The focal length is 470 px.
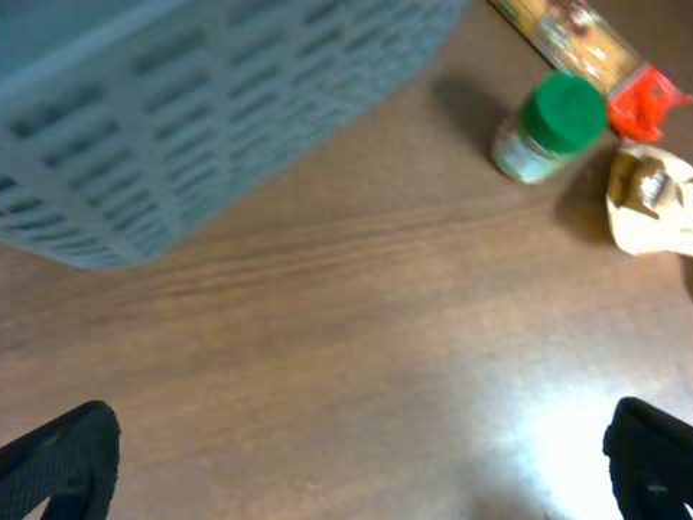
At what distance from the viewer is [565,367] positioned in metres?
0.40

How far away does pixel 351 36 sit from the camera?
0.766 feet

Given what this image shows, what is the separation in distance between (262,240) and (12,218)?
8.24 inches

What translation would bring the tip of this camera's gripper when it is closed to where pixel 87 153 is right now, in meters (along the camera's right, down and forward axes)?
(-0.095, -0.071, 0.073)

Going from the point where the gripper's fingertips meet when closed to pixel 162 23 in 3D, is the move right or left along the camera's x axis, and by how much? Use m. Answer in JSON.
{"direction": "left", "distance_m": 0.056}

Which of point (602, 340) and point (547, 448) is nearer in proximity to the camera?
point (547, 448)

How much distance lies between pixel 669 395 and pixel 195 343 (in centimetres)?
41.7

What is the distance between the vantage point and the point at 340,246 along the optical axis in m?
0.39

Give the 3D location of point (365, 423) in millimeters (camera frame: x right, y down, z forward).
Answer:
(16, 126, 359)

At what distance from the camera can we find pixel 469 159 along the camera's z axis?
1.437 ft

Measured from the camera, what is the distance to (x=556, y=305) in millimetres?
413

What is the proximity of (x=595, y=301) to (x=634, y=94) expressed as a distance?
0.709ft

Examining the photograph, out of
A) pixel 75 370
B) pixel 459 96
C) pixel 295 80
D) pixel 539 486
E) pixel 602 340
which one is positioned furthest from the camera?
pixel 459 96

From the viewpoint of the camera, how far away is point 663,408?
0.40 meters

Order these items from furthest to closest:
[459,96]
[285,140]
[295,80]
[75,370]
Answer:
1. [459,96]
2. [75,370]
3. [285,140]
4. [295,80]

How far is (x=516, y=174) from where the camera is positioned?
0.42m

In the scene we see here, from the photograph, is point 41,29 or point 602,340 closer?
point 41,29

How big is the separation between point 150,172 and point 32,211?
0.160 feet

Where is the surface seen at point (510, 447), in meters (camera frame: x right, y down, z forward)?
(0.134, 0.153, 0.372)

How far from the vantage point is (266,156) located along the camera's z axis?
1.032 feet

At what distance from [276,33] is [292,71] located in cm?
4.2

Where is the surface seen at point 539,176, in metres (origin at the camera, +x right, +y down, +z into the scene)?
(0.179, -0.077, 0.422)

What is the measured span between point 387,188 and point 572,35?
258mm

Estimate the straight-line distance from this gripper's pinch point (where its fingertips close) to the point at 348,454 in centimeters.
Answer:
28.0

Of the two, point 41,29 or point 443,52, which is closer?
point 41,29

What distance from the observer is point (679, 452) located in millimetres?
70

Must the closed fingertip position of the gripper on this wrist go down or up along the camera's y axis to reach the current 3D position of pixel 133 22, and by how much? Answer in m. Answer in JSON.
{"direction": "up", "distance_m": 0.091}
